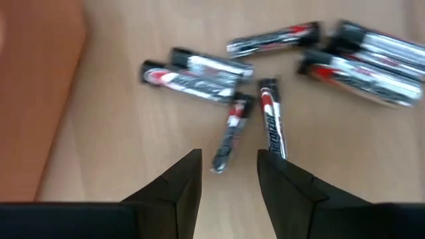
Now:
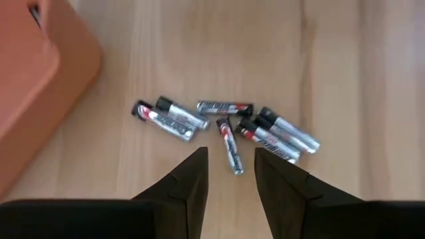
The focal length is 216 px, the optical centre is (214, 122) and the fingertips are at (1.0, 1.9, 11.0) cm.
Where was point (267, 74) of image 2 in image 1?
out of view
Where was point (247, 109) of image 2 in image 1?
[310, 31]
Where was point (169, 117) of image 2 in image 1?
[192, 76]
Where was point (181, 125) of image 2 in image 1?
[211, 84]
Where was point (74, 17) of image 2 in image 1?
out of view
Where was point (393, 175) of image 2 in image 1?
out of view
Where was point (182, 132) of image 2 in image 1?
[214, 93]
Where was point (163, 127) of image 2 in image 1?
[185, 92]
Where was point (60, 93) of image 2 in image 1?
[35, 71]
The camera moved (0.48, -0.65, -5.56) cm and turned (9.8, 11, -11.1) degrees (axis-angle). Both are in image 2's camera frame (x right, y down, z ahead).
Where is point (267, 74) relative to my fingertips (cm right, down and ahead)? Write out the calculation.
In image 1: out of view, so can't triangulate
Depth by eye ≈ 18.0 cm
Right of the camera = (x - centre x) × depth / focal length = (267 - 214) × 18.0 / 216 = 4.4 cm
Down from the camera = (y - centre y) × depth / focal length = (74 - 122) × 18.0 / 216 = -4.0 cm
From the fingertips = (right, down, depth) - fingertips = (4.4, -4.0, 18.0) - (1.0, 1.9, 11.0) = (3.4, -5.9, 7.0) cm
Between the fingers? no
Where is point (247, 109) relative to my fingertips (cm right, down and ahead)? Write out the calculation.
In image 1: (310, 31)
Lens distortion: small
With the camera's turn undone = (310, 31) rotated by (-9.8, -11, 11.1) degrees = (271, 90)
Disparity in x = 271 - 247 = 24 px
Pixels from centre = 271 - 214 = 57 px
Depth = (focal length × move right - pixels from centre × move ahead) / disparity = (216 × 0.48 - 57 × (-5.56)) / 24 = (103.68 - (-316.92)) / 24 = 420.6 / 24 = 17.5 cm
Right of the camera = (x - centre x) × depth / focal length = (247 - 214) × 17.5 / 216 = 2.7 cm
Down from the camera = (y - centre y) × depth / focal length = (109 - 122) × 17.5 / 216 = -1.1 cm
From the fingertips = (right, down, depth) - fingertips = (2.7, -1.1, 17.5) - (1.0, 1.9, 11.0) = (1.7, -3.0, 6.5) cm
Between the fingers? no
